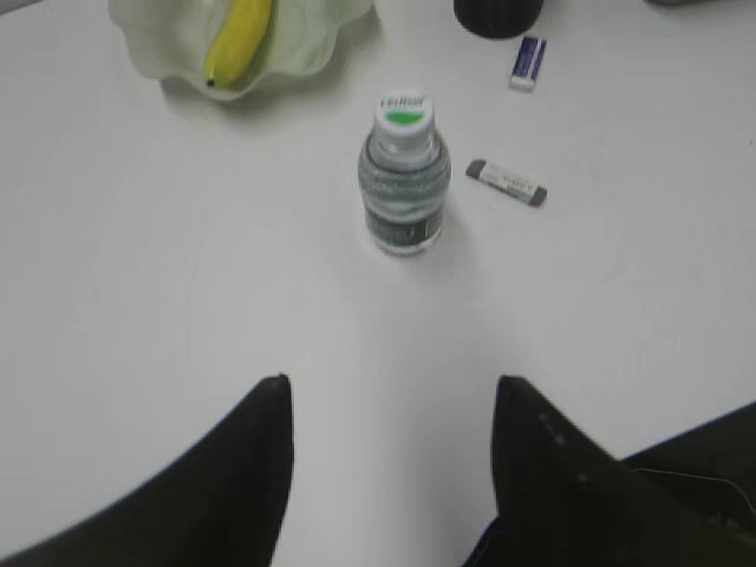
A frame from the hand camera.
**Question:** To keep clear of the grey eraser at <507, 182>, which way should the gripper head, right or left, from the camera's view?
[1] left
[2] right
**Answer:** 1

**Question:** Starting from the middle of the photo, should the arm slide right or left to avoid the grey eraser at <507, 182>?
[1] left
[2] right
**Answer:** 1

